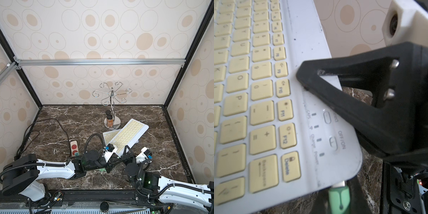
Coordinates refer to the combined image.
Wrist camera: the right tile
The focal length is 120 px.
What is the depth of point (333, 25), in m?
0.493
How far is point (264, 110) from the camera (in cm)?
7.9
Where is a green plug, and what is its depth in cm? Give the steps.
Location: (338, 197)
Edges: (328, 198), (350, 197)
Size in the image = √((350 - 328)² + (198 - 197)²) = 22 px
Physical size ≈ 1.2 cm
Distance = focal length × physical size / size in the image = 120 × 1.2 / 22 = 6.5 cm
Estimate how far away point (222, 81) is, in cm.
9.2
